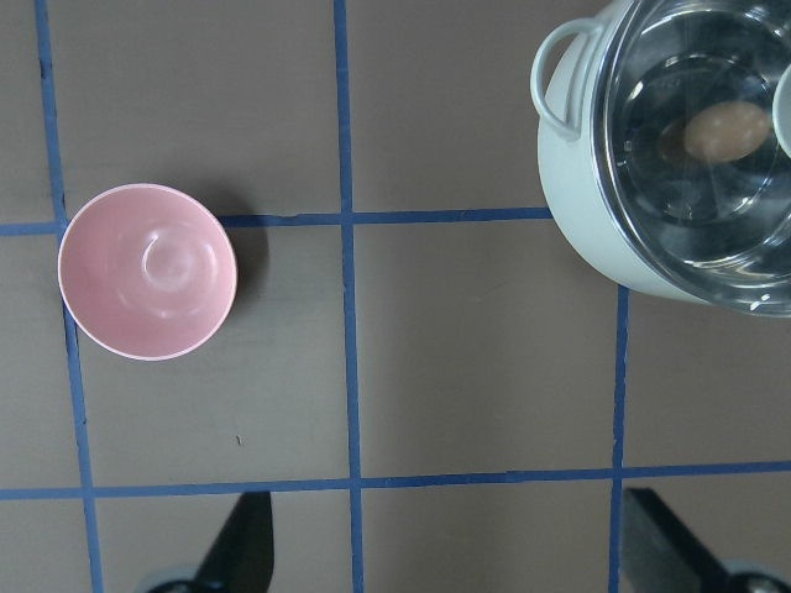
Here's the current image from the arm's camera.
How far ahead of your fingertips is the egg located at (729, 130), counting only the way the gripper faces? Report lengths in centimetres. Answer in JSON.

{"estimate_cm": 26.8}

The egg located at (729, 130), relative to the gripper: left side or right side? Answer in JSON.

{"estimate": "right"}

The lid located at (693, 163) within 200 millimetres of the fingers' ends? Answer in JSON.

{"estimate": false}

